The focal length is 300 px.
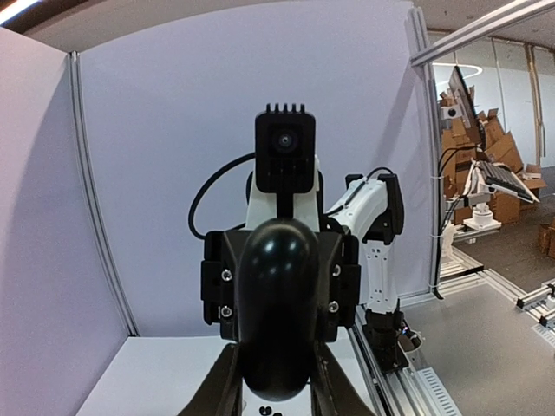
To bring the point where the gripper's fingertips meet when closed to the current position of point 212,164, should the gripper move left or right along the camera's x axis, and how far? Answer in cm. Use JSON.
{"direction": "left", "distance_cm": 17.0}

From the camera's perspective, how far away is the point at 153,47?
27.97 inches

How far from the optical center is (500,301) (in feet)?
2.29

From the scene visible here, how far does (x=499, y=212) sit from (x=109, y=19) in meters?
4.78

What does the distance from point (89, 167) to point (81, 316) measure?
0.44 meters

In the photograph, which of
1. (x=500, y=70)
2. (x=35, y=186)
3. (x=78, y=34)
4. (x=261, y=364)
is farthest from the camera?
(x=500, y=70)

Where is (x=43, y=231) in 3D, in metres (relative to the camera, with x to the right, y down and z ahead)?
(-0.565, 0.069, 0.569)

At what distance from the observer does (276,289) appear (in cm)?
7.4

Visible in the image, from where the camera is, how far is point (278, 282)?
73 millimetres

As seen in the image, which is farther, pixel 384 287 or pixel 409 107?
pixel 409 107

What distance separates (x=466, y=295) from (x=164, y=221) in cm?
97.2

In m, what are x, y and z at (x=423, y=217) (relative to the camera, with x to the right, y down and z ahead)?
(0.449, 0.043, 0.814)

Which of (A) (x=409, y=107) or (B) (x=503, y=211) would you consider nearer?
(A) (x=409, y=107)

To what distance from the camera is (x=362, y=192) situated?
1.419ft

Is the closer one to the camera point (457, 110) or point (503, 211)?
point (457, 110)

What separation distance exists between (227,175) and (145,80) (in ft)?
1.21

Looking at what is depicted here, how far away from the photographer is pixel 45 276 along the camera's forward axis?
0.55 metres

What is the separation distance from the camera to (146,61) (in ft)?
2.36

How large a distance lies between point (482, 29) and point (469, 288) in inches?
31.05

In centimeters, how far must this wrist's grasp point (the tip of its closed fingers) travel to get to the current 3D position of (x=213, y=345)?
79.2

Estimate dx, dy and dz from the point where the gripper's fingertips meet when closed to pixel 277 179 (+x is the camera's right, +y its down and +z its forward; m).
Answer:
(0.001, -0.067, 0.085)

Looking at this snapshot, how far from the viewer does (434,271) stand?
2.753 ft

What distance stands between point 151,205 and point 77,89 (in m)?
0.44

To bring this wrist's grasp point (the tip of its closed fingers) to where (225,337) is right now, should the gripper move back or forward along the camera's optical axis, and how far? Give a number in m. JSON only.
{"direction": "forward", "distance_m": 0.061}

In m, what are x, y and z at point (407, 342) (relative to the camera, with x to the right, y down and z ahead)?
(0.341, 0.358, 0.652)

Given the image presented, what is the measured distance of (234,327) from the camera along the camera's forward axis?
155mm

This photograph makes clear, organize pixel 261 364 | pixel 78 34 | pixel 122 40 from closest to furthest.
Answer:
1. pixel 261 364
2. pixel 122 40
3. pixel 78 34
